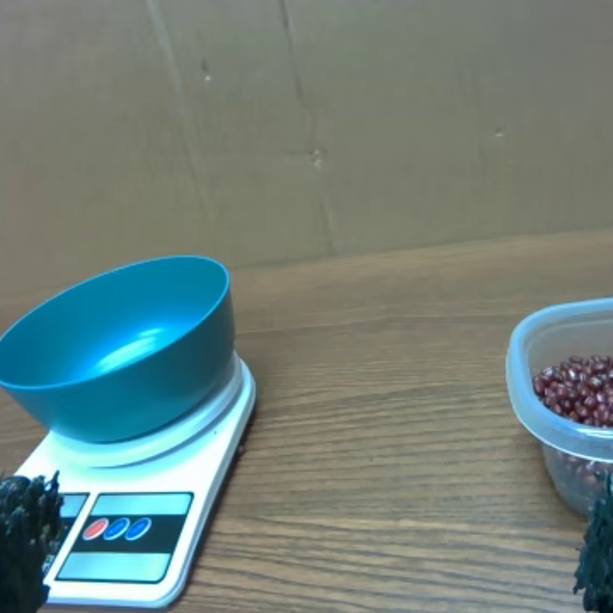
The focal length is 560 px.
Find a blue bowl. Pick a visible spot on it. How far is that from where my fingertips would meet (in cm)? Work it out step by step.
Where the fingertips would meet: at (326, 506), depth ≈ 9.5 cm
Blue bowl: at (121, 372), depth ≈ 31.1 cm
Forward = object depth - fingertip depth = 31.1 - 9.5 = 21.6 cm
Right of the fingertips ≈ -11.6 cm
Down from the fingertips ≈ 0.4 cm
Total distance = sqrt(forward^2 + right^2 + down^2) = sqrt(21.6^2 + (-11.6)^2 + 0.4^2) = 24.5 cm
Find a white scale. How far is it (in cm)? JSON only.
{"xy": [140, 486], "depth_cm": 33.9}
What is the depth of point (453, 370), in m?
0.412
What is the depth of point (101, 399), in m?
0.317
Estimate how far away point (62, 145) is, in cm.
64.2
